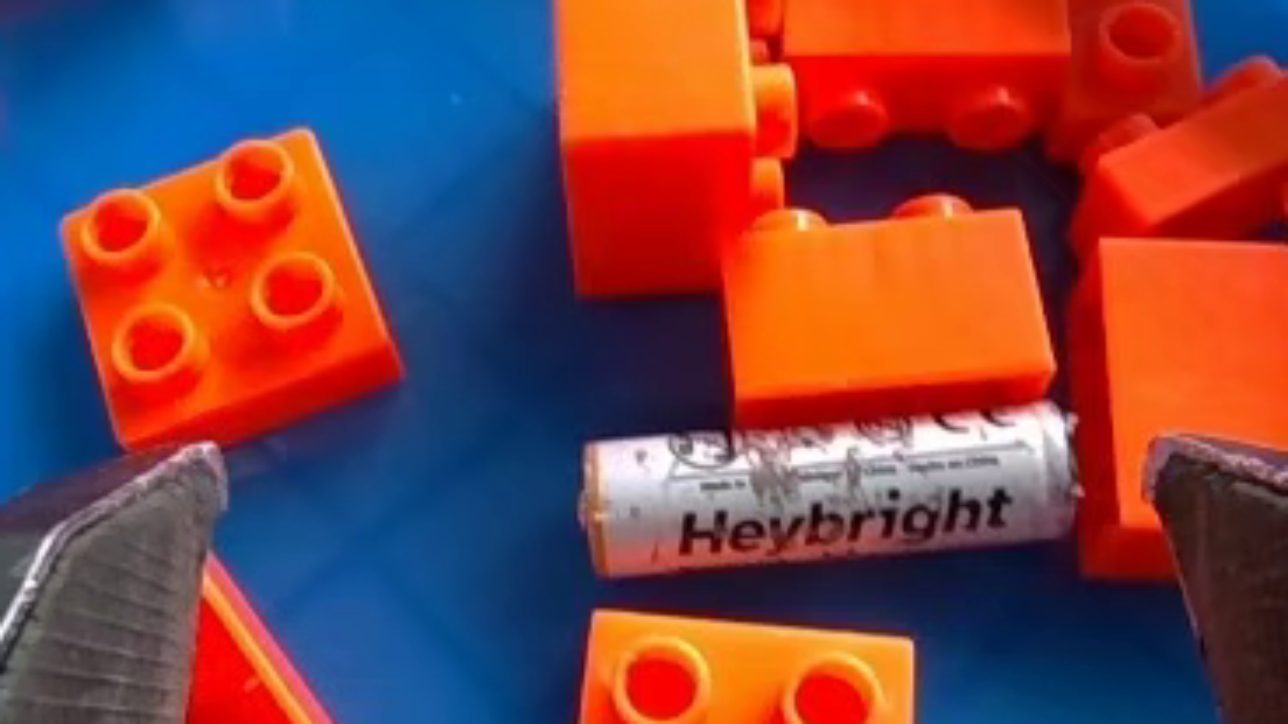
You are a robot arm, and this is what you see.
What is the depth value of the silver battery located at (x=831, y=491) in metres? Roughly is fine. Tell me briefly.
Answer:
About 0.14m.
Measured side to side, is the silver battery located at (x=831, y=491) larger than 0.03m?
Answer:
No
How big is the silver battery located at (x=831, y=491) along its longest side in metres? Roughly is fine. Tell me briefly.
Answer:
My estimate is 0.05m.
